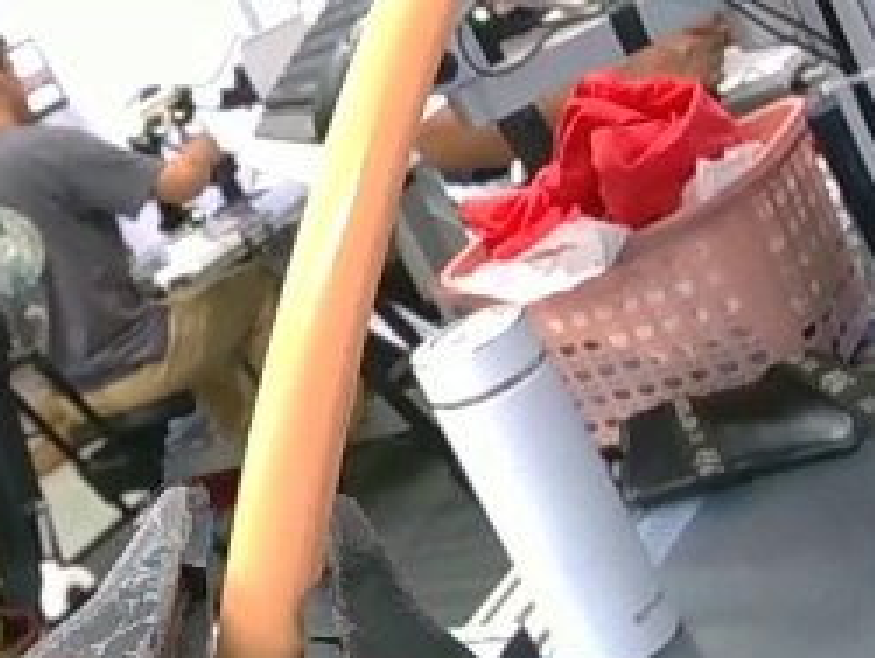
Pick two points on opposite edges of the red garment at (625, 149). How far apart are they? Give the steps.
Physical size ≈ 15.1 cm
Endpoints: (540, 240), (689, 82)
Apparent size = √((689 - 540)² + (240 - 82)²) = 217 px
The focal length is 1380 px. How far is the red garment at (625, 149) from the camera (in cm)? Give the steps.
Depth = focal length × physical size / apparent size = 1380 × 15.1 / 217 = 96.0 cm
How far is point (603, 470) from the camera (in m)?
0.75
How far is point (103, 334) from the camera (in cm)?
287.8
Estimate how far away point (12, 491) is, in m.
0.92
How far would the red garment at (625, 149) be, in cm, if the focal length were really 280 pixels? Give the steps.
Depth = focal length × physical size / apparent size = 280 × 15.1 / 217 = 19.5 cm
